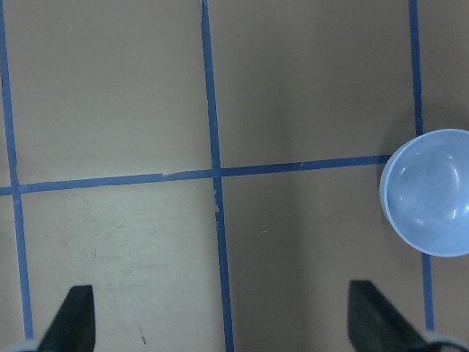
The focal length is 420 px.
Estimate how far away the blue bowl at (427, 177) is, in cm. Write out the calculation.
Real span: about 12.4 cm
Edges: (425, 134), (425, 252)
Span in pixels = 252 - 134 = 118 px
Depth = focal length * real span / span in pixels = 420 * 12.4 / 118 = 44.1 cm
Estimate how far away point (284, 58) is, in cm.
48.8
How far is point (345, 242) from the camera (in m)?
0.495
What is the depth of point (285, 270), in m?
0.497
